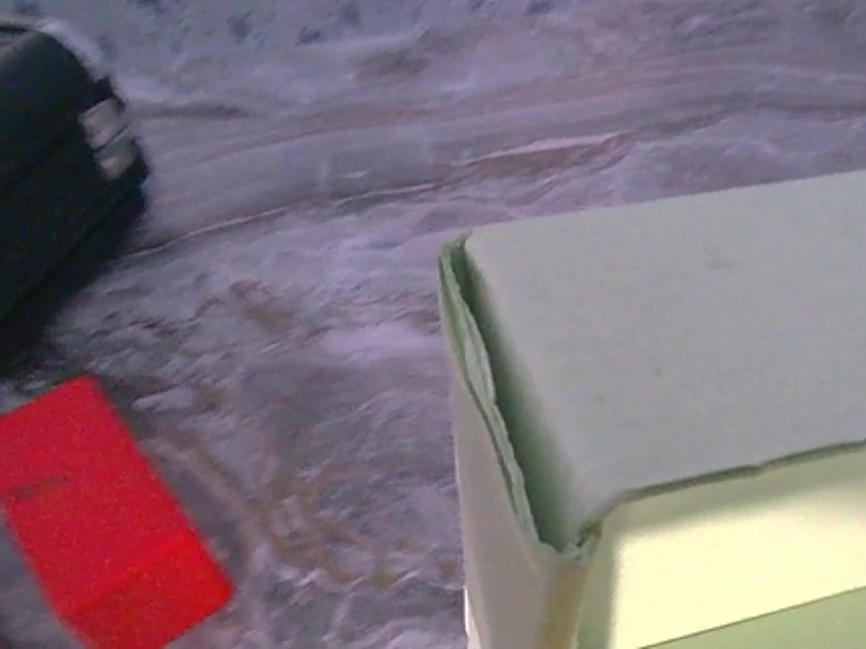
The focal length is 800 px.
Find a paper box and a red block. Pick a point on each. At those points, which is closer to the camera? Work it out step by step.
Paper box: pixel (741, 403), depth ≈ 6.8 cm
Red block: pixel (130, 579), depth ≈ 15.7 cm
Compare the depths: 6.8 < 15.7
Closer: paper box
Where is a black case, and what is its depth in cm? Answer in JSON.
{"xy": [1, 154], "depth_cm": 20.9}
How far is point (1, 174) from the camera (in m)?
0.21
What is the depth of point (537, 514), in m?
0.07
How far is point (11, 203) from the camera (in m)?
0.21
